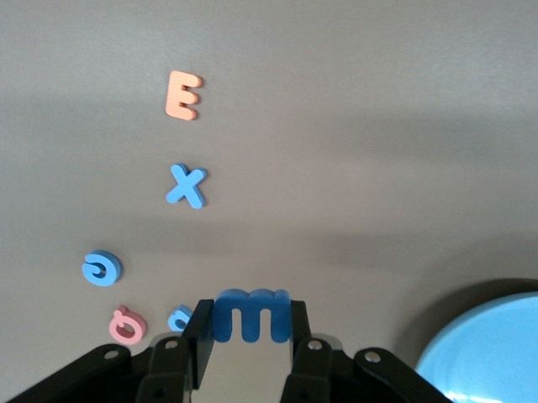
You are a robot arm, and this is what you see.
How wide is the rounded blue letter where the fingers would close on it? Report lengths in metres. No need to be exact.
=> About 0.03 m.
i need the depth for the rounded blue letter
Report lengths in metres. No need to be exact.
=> About 0.29 m.
